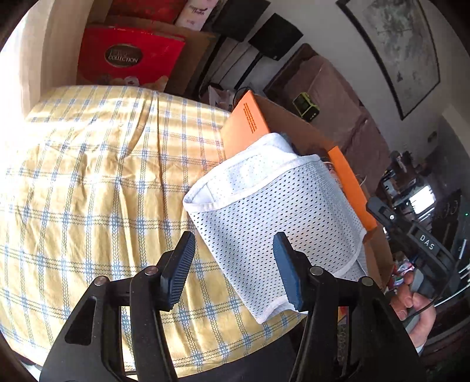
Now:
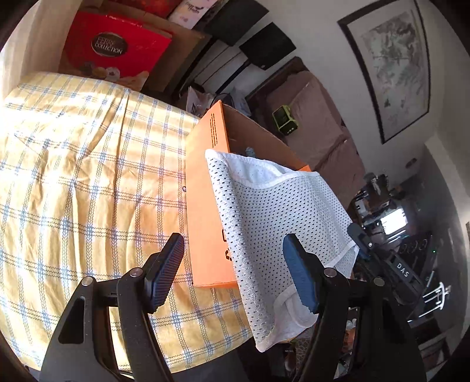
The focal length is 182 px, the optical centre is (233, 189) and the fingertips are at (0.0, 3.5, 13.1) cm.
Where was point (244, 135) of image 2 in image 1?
[277, 121]
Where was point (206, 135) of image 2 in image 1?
[243, 123]
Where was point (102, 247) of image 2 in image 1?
[156, 239]
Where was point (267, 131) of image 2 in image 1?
[296, 116]
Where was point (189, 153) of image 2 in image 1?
[226, 144]
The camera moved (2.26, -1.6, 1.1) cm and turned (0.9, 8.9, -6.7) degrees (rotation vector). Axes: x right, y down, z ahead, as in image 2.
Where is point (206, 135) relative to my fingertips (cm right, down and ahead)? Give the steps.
Match in image 1: (243, 123)
Lens distortion: too large to triangulate
Estimated depth ≈ 23.7 cm
Right of the camera ≈ -3.6 cm
Down from the camera ≈ -7.3 cm
Offset = (right, down, depth) - fingertips = (-3.6, -7.3, 23.7) - (0.0, 3.5, 13.1) = (-3.6, -10.8, 10.6) cm
Between the fingers? no
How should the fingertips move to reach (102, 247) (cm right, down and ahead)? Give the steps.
Match in image 1: (156, 239)
Lens distortion: too large to triangulate
Estimated depth ≈ 13.8 cm
Right of the camera ≈ -12.8 cm
Down from the camera ≈ 5.7 cm
Offset = (right, down, depth) - fingertips = (-12.8, 5.7, 13.8) - (0.0, 3.5, 13.1) = (-12.8, 2.2, 0.7) cm
Between the fingers? no
